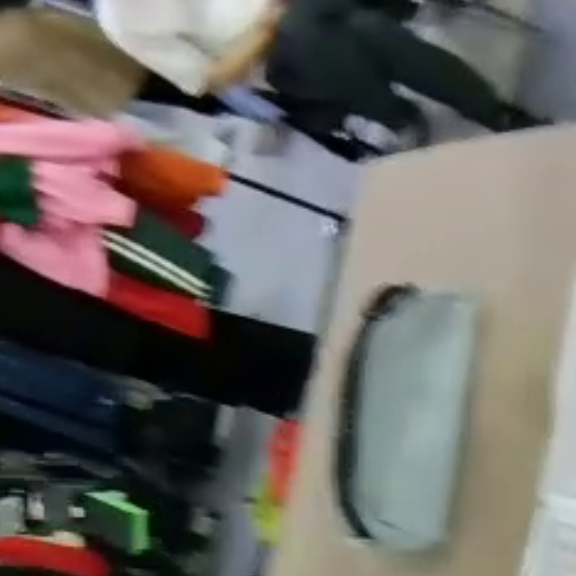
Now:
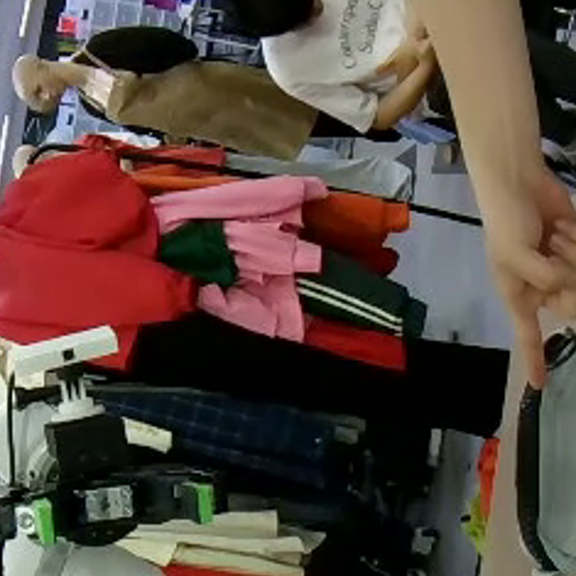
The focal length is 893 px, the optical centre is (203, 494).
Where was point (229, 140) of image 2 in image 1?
[50, 95]
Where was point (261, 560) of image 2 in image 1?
hidden
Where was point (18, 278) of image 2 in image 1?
out of view
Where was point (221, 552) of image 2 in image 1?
out of view
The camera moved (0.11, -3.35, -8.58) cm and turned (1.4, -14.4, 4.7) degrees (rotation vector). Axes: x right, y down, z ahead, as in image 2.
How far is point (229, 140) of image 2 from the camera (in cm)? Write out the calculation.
In image 1: (50, 95)
Lens distortion: too large to triangulate
Depth by eye ≈ 294.2 cm
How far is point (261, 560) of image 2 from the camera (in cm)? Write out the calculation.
In image 1: hidden, so can't triangulate
Depth by eye ≈ 201.3 cm
